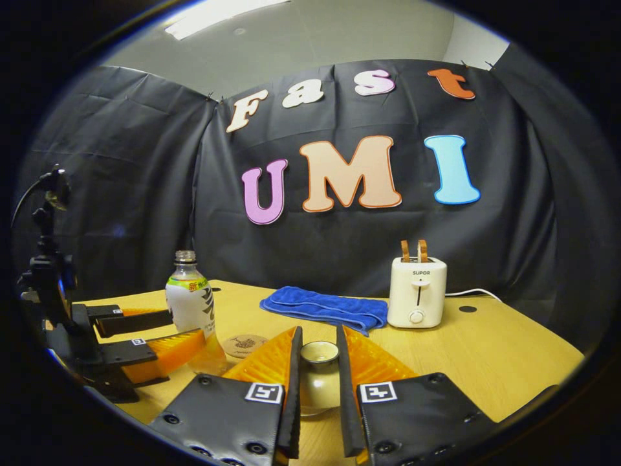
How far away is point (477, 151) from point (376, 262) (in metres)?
0.65

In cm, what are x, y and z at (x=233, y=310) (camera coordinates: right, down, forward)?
(-23.0, 25.8, 54.2)

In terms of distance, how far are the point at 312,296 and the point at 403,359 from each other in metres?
0.35

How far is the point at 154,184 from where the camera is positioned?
0.98 metres

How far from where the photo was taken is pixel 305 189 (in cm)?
89.6

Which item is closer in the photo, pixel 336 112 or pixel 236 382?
pixel 236 382

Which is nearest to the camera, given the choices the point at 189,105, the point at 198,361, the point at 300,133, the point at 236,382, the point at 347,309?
the point at 236,382

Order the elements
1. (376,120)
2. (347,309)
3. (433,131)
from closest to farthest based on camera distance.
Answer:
(347,309) < (433,131) < (376,120)

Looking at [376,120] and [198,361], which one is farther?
[376,120]

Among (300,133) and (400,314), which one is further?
(300,133)

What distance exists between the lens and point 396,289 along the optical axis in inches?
16.69

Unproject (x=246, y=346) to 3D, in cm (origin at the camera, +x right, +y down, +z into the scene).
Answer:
(-12.7, 24.4, 32.6)

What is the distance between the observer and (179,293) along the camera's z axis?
19.9 cm

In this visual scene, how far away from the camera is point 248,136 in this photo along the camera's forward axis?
1.14 meters

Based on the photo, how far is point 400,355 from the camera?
29.1cm

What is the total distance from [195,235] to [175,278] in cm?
110.6

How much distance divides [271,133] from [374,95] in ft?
2.02

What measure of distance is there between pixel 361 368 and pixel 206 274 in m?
1.24

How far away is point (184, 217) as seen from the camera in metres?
1.13

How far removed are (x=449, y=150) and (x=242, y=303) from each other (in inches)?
38.68

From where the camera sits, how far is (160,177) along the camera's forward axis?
1010mm

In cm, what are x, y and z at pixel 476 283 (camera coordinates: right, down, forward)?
(56.4, 19.4, 51.8)

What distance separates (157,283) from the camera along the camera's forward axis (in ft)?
2.99
